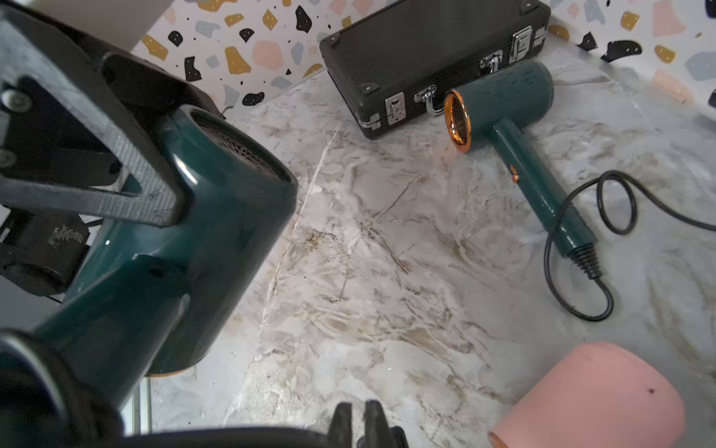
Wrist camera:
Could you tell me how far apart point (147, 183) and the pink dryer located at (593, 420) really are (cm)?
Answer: 28.2 centimeters.
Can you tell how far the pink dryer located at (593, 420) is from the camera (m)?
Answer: 0.196 meters.
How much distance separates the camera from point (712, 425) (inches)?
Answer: 8.9 inches.
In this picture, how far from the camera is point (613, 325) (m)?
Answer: 0.277 meters.
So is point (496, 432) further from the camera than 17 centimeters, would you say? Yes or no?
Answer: Yes.
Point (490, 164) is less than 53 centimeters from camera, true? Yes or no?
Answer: Yes.
